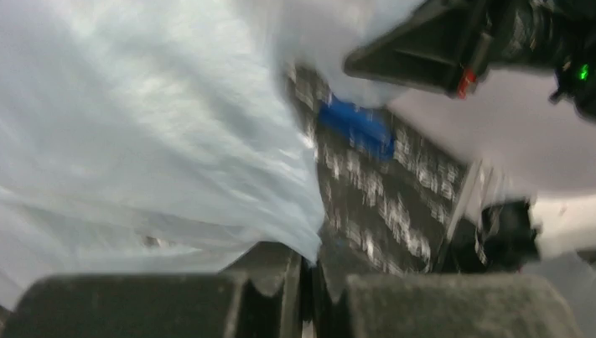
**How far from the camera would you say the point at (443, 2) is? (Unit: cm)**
Roughly 24.9 cm

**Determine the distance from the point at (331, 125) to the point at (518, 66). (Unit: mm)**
Roughly 377 mm

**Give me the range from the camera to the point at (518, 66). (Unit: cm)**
Roughly 28.5 cm

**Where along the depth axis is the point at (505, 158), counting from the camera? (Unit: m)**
Roughly 0.744 m

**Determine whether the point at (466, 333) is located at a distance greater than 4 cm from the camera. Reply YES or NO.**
NO

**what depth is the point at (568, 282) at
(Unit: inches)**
Roughly 25.3 in

